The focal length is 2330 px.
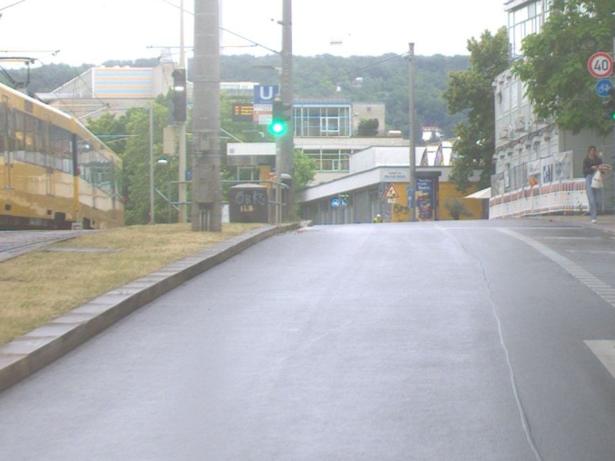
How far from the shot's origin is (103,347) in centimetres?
1586

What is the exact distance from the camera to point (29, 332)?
1533 centimetres

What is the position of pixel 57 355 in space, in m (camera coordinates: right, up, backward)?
(-1.60, -0.80, -15.02)

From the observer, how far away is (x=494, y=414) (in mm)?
12171

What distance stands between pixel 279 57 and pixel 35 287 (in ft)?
151

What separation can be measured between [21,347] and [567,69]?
55.5 m

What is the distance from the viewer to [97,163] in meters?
67.0

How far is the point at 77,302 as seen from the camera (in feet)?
59.3

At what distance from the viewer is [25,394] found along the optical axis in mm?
13043

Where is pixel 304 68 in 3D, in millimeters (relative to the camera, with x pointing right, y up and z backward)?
(-90, 4506, -65174)

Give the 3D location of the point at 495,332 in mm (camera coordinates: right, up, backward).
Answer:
(1364, -733, -16932)

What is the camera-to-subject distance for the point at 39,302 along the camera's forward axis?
57.9ft

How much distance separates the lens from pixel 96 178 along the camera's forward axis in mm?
67043

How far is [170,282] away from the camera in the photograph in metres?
21.4
